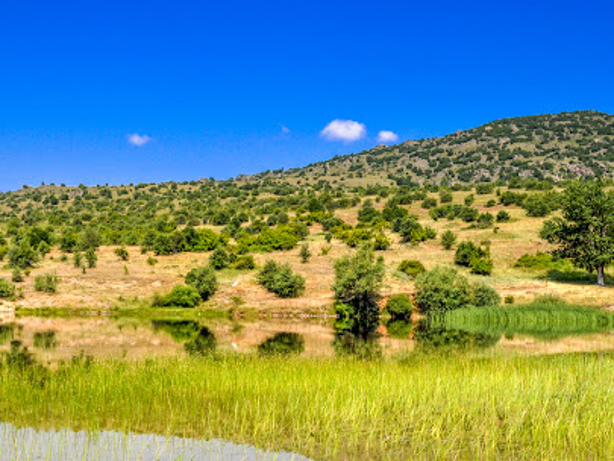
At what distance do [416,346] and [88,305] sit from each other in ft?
106

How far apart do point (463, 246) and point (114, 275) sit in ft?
111

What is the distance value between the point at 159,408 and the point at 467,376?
7801 mm

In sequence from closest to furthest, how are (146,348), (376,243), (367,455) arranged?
1. (367,455)
2. (146,348)
3. (376,243)

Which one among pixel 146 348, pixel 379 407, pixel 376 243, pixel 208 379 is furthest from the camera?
pixel 376 243

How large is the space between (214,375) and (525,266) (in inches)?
2035

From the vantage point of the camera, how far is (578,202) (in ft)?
184

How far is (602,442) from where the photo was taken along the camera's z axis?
34.4 feet

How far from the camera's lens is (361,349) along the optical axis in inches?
1101

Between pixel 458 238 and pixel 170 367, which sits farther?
pixel 458 238

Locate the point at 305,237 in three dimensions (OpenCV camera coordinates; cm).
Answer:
(-22, 87, 7587)

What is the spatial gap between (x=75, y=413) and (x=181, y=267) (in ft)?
164

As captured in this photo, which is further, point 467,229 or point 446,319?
point 467,229

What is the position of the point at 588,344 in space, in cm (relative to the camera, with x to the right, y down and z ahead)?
(1340, 549, 3084)

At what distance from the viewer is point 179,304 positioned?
52.6m

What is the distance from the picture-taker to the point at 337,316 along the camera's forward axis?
4942 cm

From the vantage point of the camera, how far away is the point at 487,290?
51.1 meters

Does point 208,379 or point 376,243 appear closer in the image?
point 208,379

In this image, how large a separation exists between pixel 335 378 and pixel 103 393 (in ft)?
18.8

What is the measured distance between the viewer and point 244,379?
15.6m

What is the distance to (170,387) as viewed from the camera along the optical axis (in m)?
15.0

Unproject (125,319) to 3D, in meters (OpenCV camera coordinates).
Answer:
(-13.60, 6.64, 46.68)

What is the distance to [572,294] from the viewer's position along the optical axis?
172 feet
